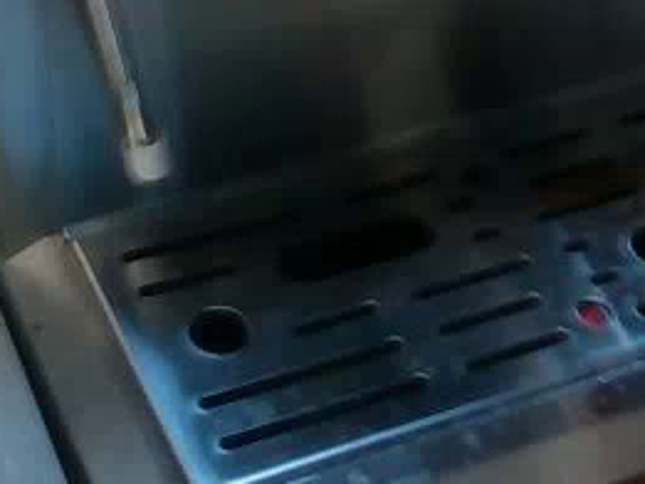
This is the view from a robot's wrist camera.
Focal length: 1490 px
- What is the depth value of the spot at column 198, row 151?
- I'd estimate 48.0 cm.
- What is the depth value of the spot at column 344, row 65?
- I'd estimate 48.7 cm.
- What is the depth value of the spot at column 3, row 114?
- I'd estimate 43.8 cm.
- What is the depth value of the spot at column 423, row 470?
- I'd estimate 42.5 cm.
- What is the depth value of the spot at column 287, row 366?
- I'd estimate 44.0 cm.
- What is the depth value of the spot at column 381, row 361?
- I'd estimate 44.5 cm.
